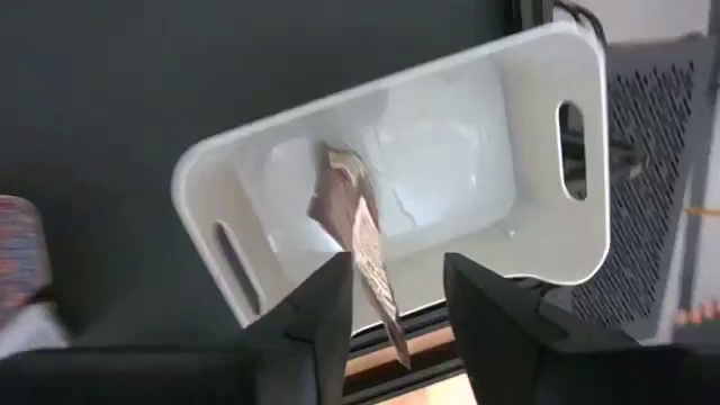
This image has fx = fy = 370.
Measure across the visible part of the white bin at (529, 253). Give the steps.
Real span ≈ 20.0 cm
Edge pixels: (208, 270), (608, 139)
Span in the image = √((608 - 208)² + (270 - 139)²) = 421 px
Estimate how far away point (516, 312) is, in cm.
7.1
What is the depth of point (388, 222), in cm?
26.1
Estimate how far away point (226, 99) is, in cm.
21.6
